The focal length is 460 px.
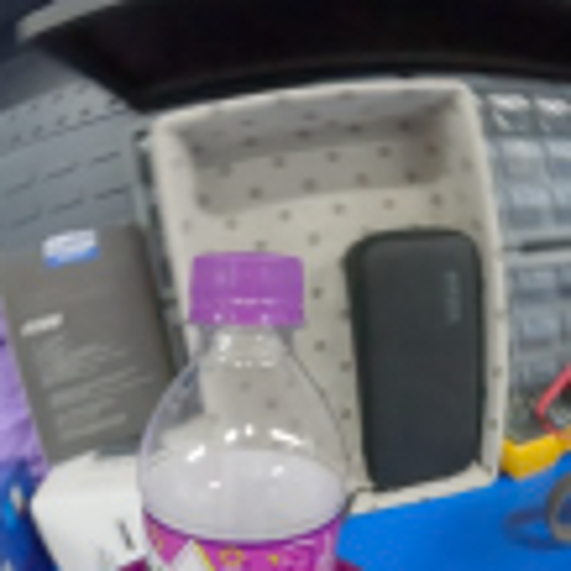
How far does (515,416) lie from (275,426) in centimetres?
39.3

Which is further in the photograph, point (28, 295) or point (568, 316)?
point (568, 316)

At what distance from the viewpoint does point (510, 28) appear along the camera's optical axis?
39.1cm

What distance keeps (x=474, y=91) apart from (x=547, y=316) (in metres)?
0.250

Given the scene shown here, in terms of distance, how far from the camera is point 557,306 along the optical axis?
17.63 inches

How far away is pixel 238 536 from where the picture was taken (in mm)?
87

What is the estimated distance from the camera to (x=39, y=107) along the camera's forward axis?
1.810ft

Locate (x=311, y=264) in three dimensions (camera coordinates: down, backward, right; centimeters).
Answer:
(-1.9, -40.8, 2.4)

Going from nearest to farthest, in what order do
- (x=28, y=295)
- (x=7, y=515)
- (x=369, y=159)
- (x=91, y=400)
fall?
(x=7, y=515) → (x=28, y=295) → (x=91, y=400) → (x=369, y=159)

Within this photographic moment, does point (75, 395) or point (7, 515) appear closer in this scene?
point (7, 515)

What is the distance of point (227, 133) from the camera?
0.360 meters

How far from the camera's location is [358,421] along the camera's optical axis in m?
0.424

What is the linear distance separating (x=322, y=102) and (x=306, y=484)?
298 millimetres

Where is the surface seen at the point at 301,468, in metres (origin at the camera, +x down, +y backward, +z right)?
(0.040, -0.094, 0.004)

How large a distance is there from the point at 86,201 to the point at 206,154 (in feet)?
0.869

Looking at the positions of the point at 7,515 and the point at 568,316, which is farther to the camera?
the point at 568,316

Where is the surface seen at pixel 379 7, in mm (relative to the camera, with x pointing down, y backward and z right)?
(-259, -355, 91)

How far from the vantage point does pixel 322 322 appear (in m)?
0.414

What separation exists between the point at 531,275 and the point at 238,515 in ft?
1.480

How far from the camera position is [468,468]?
377mm

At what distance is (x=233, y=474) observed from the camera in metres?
0.091

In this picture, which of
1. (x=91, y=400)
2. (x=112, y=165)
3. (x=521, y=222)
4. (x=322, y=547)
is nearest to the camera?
(x=322, y=547)

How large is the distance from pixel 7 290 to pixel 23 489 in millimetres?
174
